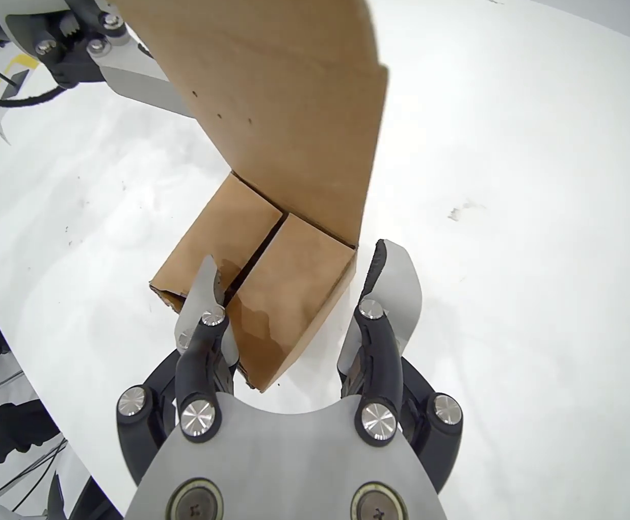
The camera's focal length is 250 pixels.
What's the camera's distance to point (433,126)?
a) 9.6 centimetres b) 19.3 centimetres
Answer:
b)
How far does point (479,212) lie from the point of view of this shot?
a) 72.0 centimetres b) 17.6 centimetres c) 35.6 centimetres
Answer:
b)
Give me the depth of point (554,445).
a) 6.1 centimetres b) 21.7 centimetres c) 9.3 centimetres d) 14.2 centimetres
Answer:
d)
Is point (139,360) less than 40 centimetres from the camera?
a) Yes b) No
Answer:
a)
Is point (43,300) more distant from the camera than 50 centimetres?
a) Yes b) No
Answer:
b)
